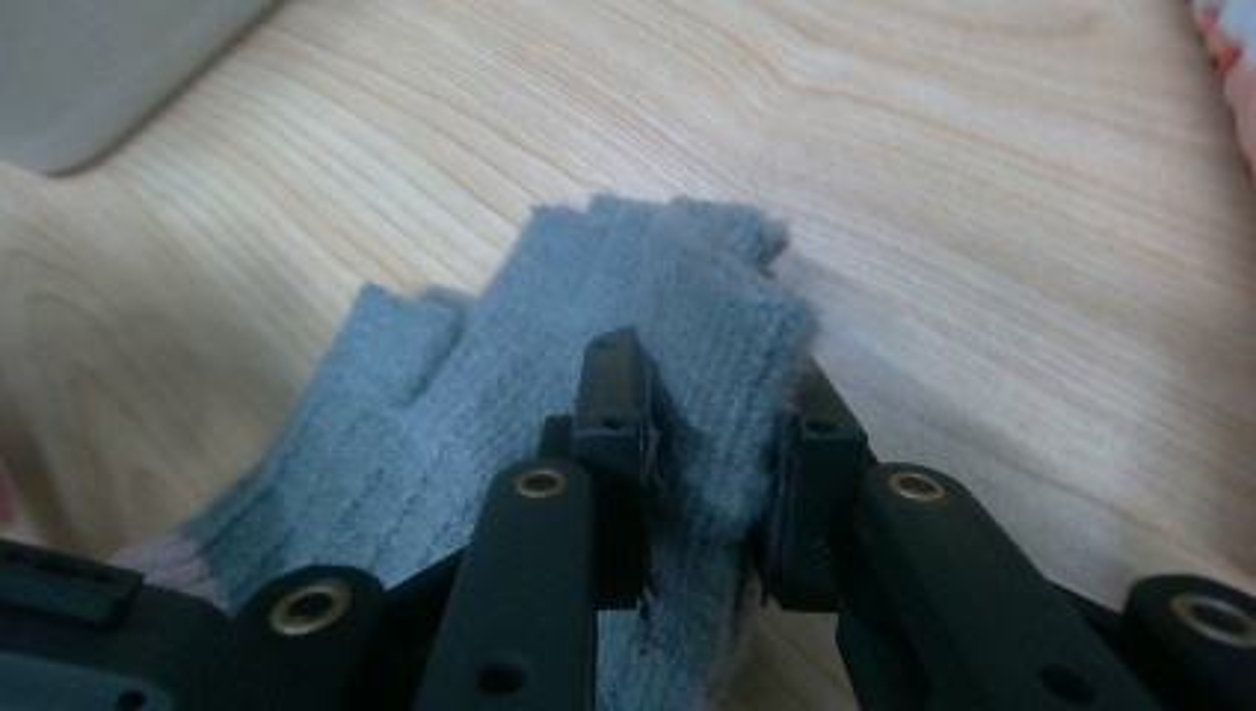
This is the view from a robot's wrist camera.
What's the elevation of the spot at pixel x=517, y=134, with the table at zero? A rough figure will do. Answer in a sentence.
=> The spot at pixel x=517, y=134 is 0 inches above the table.
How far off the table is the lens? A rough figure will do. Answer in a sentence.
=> The lens's height over the table is 5 inches.
